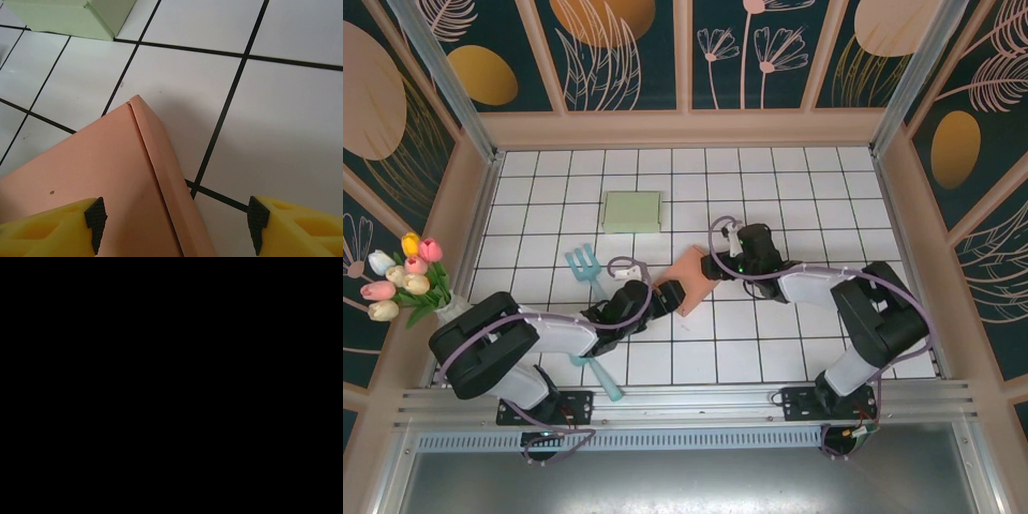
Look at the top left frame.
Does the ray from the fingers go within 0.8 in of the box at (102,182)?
No.
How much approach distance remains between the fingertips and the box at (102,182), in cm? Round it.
2 cm.
